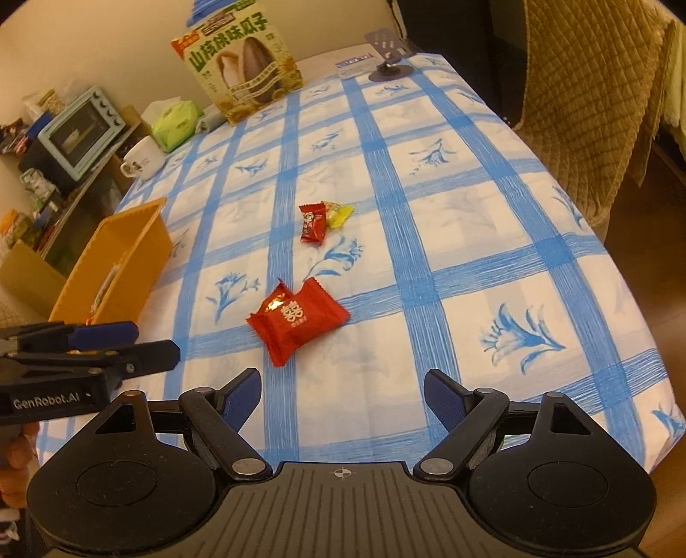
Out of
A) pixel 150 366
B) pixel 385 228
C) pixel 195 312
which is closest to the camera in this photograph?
pixel 150 366

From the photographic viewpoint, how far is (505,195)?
25.9 centimetres

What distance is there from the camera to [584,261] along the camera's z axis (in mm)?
199

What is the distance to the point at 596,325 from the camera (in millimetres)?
174

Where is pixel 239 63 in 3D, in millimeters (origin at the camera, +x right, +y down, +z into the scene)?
(-205, -462, 488)

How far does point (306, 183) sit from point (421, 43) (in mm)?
795

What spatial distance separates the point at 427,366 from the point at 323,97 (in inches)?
20.52

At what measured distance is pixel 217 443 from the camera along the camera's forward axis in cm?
6.3

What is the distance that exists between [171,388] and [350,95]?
51.2cm

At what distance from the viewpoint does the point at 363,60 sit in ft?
1.646

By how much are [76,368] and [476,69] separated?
1.158 metres

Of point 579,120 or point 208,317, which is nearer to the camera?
point 208,317

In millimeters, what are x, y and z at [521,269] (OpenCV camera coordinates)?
(136, -21, 218)

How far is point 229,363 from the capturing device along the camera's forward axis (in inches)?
10.28

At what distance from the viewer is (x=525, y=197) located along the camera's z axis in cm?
24.9

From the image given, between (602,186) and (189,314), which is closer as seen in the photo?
(189,314)

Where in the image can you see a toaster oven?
[81, 131]

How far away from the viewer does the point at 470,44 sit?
0.711 meters
